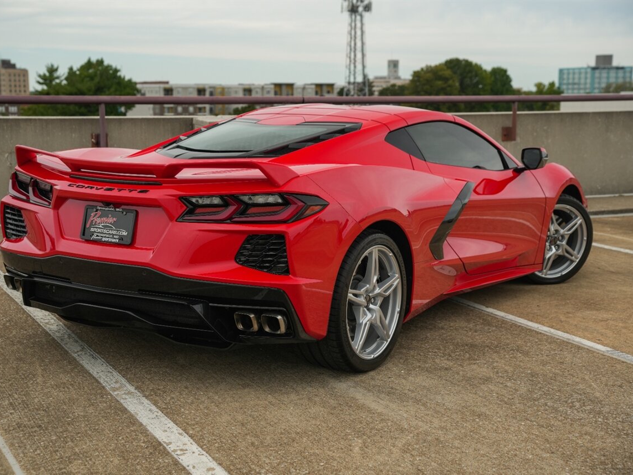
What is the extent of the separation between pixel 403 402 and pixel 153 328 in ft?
4.17

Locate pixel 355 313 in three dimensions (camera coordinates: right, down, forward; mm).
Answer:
(211, 406, 4246)

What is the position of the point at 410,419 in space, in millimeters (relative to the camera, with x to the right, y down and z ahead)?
(436, 839, 3661)

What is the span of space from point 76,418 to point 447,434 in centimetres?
167

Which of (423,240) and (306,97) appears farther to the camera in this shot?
(306,97)

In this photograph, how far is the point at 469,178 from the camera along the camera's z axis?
207 inches

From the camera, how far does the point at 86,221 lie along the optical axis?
3.97 meters

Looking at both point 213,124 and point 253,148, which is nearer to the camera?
point 253,148

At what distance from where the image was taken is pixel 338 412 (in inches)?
147

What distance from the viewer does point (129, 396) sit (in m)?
3.87

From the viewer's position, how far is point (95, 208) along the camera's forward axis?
3.94 meters

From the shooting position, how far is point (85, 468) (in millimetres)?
3097

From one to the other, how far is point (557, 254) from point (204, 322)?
3747 mm

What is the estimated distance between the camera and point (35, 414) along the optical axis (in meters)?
3.62

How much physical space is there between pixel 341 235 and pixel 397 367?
947 millimetres

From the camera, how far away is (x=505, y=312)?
5610 millimetres

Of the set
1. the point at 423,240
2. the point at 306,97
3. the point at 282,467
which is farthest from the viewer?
the point at 306,97

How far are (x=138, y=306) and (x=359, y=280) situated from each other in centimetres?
120

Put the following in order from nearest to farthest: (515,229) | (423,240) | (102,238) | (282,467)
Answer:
(282,467) → (102,238) → (423,240) → (515,229)

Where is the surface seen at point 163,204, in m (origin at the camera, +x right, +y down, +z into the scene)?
(-0.72, -0.15, 3.72)

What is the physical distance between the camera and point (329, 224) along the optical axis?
12.6 feet

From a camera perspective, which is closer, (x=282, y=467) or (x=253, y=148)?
(x=282, y=467)

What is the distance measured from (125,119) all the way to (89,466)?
6.60 meters
